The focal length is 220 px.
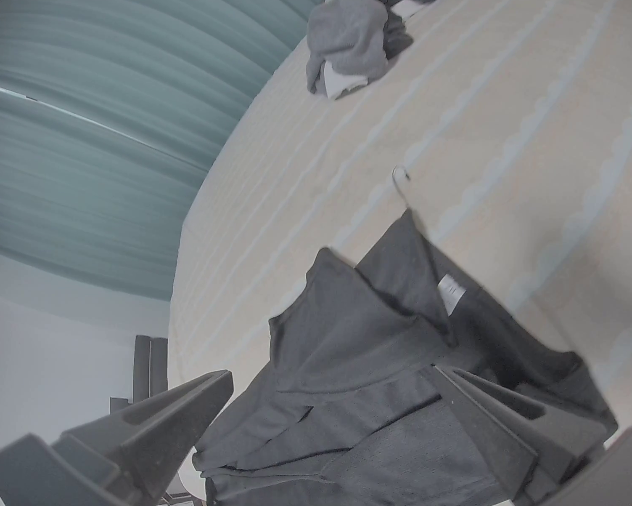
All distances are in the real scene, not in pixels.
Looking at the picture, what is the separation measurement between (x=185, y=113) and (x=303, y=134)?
1.31 meters

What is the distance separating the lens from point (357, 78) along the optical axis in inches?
11.33

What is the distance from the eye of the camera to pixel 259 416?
0.799ft

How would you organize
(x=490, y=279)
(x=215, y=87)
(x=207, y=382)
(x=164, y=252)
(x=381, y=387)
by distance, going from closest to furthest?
(x=207, y=382)
(x=490, y=279)
(x=381, y=387)
(x=215, y=87)
(x=164, y=252)

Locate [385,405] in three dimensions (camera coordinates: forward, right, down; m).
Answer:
(0.139, 0.053, 0.116)

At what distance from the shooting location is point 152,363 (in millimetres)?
1668

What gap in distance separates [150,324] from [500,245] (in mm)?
2834

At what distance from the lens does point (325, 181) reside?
29.4cm

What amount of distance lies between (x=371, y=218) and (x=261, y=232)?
0.24 m

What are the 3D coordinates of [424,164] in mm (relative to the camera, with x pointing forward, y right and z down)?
(189, 104, -87)

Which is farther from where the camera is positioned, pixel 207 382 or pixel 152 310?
pixel 152 310

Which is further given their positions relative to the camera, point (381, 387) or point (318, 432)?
point (318, 432)

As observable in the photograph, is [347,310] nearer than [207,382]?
No

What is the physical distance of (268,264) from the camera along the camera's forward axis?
0.34m

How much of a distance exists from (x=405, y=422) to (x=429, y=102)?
1.012 ft

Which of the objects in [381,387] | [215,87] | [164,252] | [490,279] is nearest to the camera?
[490,279]

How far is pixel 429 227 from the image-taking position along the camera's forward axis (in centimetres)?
17.0

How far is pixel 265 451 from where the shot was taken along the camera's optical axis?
0.21 metres

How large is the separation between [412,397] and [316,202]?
248 millimetres

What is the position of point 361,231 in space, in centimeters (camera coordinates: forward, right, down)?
(22.2, 4.7, -2.2)

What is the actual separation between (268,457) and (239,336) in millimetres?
197

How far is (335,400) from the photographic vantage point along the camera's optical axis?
175 millimetres

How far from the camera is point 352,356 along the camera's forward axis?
17.7 centimetres
